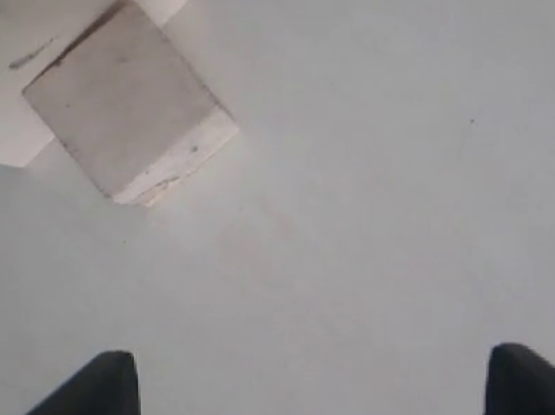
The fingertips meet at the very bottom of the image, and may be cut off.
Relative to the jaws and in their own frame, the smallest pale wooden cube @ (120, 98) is 5.0cm to the left, 3.7cm up and 8.2cm forward.
